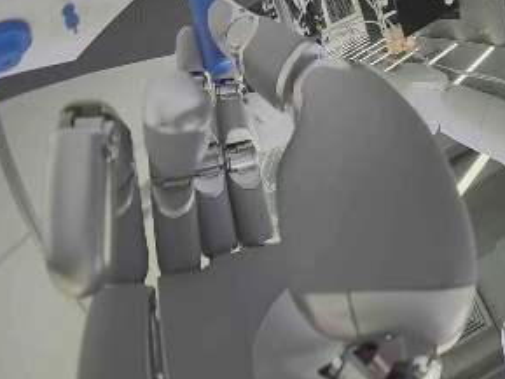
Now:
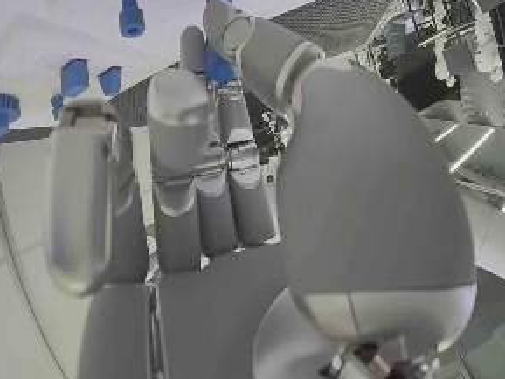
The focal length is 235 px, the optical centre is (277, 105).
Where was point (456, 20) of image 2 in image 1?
out of view
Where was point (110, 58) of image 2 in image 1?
out of view
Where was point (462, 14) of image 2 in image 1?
out of view
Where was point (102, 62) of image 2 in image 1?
out of view
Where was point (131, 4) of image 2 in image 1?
out of view
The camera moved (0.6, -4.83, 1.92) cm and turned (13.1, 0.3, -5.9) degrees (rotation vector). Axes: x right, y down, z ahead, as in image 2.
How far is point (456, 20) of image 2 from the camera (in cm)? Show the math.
In image 1: out of view, so can't triangulate
Depth by eye ≈ 204.9 cm
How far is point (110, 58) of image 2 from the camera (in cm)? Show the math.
In image 1: out of view, so can't triangulate
Depth by eye ≈ 15.9 cm
